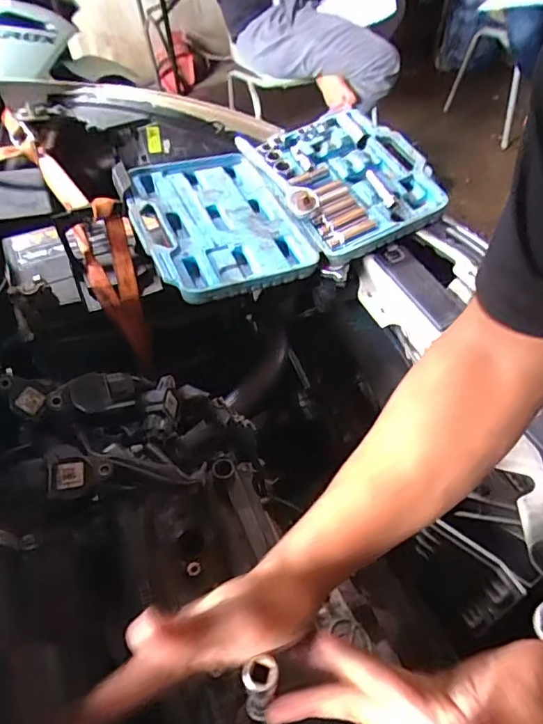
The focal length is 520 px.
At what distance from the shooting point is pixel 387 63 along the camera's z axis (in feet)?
5.752

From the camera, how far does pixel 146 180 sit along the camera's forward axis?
0.695 metres

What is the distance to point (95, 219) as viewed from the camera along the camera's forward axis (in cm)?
68.5

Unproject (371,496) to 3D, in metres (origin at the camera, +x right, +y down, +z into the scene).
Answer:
(0.067, 0.090, 0.344)

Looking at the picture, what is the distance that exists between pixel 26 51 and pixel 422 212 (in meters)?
1.620

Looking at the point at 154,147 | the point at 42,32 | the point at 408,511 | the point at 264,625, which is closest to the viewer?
the point at 264,625

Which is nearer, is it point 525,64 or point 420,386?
point 420,386

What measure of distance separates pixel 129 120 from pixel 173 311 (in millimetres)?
348

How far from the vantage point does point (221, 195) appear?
690 mm

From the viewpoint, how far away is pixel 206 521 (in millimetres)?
485

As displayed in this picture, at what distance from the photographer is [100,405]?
493 millimetres

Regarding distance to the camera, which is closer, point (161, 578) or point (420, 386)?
point (420, 386)

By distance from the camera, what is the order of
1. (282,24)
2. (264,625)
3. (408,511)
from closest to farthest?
1. (264,625)
2. (408,511)
3. (282,24)

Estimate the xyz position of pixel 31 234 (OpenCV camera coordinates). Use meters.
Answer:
(-0.327, -0.173, 0.703)

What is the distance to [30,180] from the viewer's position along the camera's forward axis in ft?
2.563

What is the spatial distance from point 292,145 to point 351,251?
0.214m

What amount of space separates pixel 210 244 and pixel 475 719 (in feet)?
1.723

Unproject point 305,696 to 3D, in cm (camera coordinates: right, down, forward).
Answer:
(1.9, 19.0, 29.3)

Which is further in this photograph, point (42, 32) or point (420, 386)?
point (42, 32)

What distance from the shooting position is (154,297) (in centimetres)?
69.1

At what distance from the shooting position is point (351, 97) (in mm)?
1792

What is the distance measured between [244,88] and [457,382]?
223.1 cm

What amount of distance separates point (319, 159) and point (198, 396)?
41.8cm
